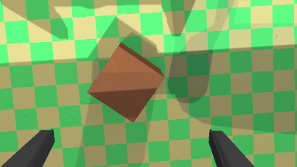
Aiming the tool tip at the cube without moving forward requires 0.7cm left and 0.5cm up.
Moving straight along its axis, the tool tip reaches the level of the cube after 6.7cm.
